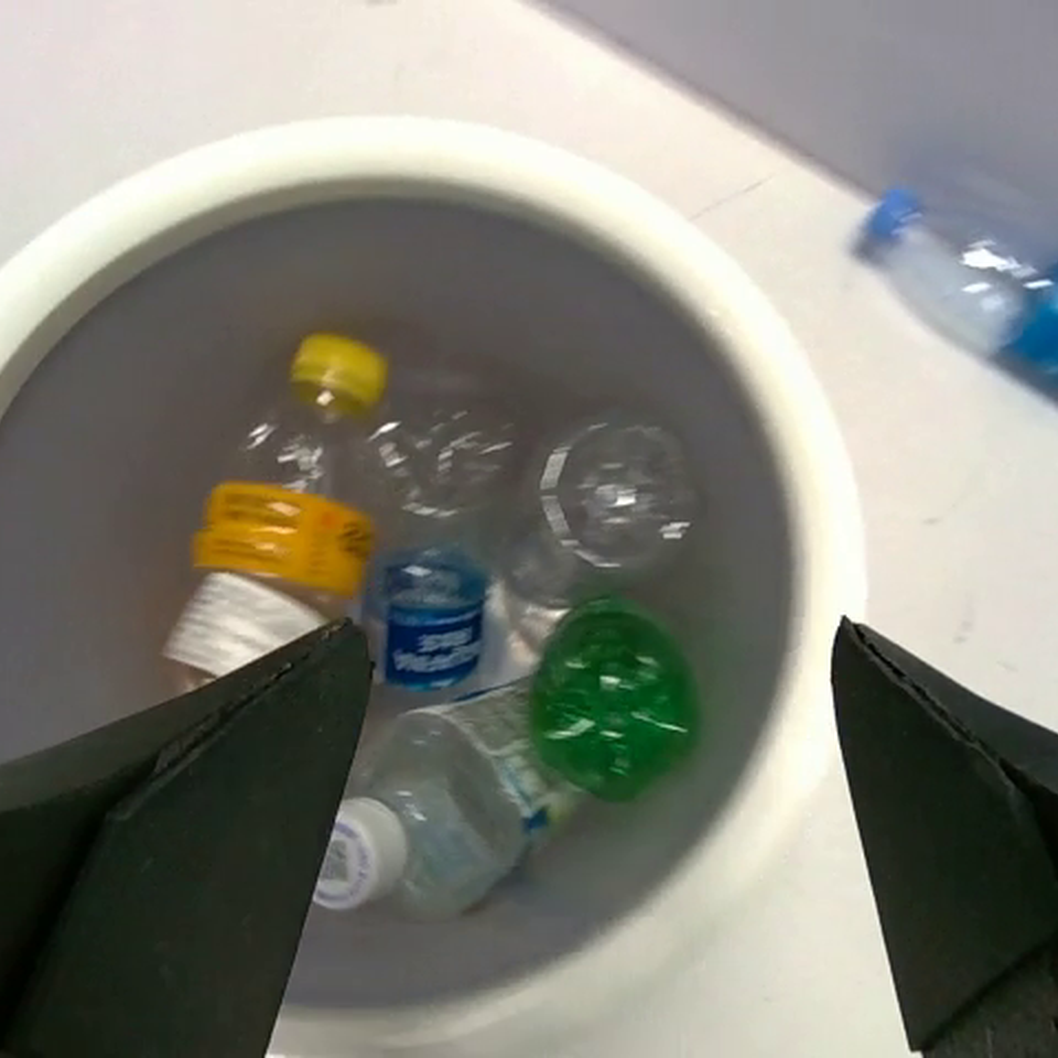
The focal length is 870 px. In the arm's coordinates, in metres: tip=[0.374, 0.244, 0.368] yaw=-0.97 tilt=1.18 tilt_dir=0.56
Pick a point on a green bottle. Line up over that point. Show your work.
Green bottle: pixel (613, 684)
Spot straight below the gripper: (577, 720)
Error right in the image ≈ 0.012 m
Error up in the image ≈ 0.012 m
Image right, in the arm's axes = (cos(yaw), sin(yaw)) = (cos(-0.97), sin(-0.97)) = (0.565, -0.825)
Image up, in the arm's axes = (-sin(yaw), cos(yaw)) = (0.825, 0.565)
Move = error right · image right + error up · image up = 0.012 · (0.565, -0.825) + 0.012 · (0.825, 0.565) = (0.017, -0.003) m
New position = tip + move = (0.374, 0.244) + (0.017, -0.003) = (0.391, 0.241) m
Distance to move = √(0.017² + (-0.003)²) = 0.017 m
Lined up before the move (within 0.02 m)? 0.017 < 0.02, so yes
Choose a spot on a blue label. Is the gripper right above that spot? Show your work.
Blue label: pixel (430, 644)
Spot straight below the gripper: (577, 720)
Error right in the image ≈ -0.062 m
Error up in the image ≈ 0.038 m
Image right, in the arm's axes = (cos(yaw), sin(yaw)) = (cos(-0.97), sin(-0.97)) = (0.565, -0.825)
Image up, in the arm's axes = (-sin(yaw), cos(yaw)) = (0.825, 0.565)
Move = error right · image right + error up · image up = -0.062 · (0.565, -0.825) + 0.038 · (0.825, 0.565) = (-0.004, 0.073) m
New position = tip + move = (0.374, 0.244) + (-0.004, 0.073) = (0.370, 0.317) m
Distance to move = √((-0.004)² + 0.073²) = 0.073 m
Lined up (within 0.02 m)? 0.073 ≥ 0.02, so no
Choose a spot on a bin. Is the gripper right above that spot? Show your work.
Bin: pixel (98, 375)
Spot straight below the gripper: (577, 720)
Error right in the image ≈ -0.146 m
Error up in the image ≈ 0.091 m
Image right, in the arm's axes = (cos(yaw), sin(yaw)) = (cos(-0.97), sin(-0.97)) = (0.565, -0.825)
Image up, in the arm's axes = (-sin(yaw), cos(yaw)) = (0.825, 0.565)
Move = error right · image right + error up · image up = -0.146 · (0.565, -0.825) + 0.091 · (0.825, 0.565) = (-0.007, 0.172) m
New position = tip + move = (0.374, 0.244) + (-0.007, 0.172) = (0.367, 0.416) m
Distance to move = √((-0.007)² + 0.172²) = 0.172 m
Lined up (within 0.02 m)? 0.172 ≥ 0.02, so no
